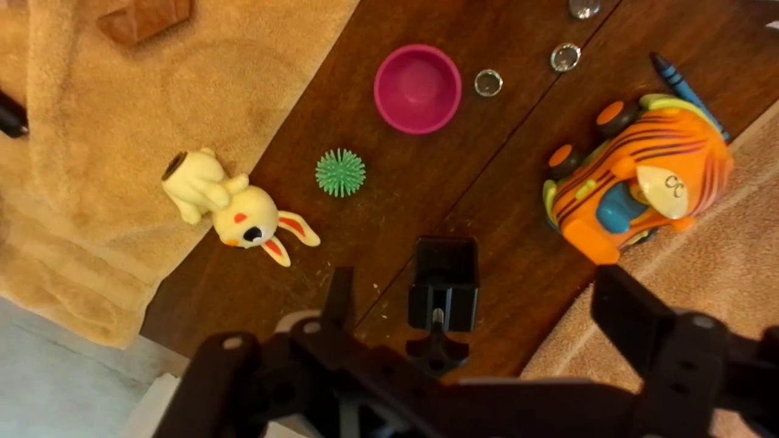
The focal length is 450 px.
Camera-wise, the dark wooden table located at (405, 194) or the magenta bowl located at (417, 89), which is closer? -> the magenta bowl
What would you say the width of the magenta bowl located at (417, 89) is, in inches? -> 2.4 inches
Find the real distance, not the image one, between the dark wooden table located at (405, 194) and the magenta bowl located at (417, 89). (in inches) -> 3.6 inches
